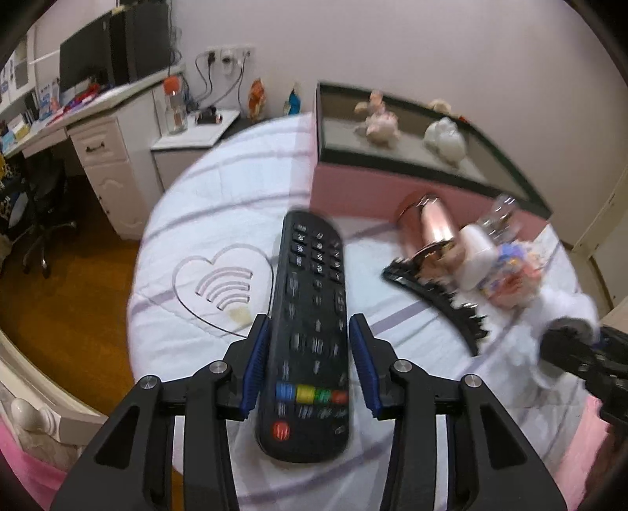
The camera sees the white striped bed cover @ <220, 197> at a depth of 0.187 metres.
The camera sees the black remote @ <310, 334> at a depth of 0.109 metres.
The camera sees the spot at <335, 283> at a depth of 0.135 metres.
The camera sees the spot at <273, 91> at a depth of 0.942 metres.
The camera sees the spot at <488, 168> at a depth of 0.280 metres.
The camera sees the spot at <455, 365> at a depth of 0.122 metres.
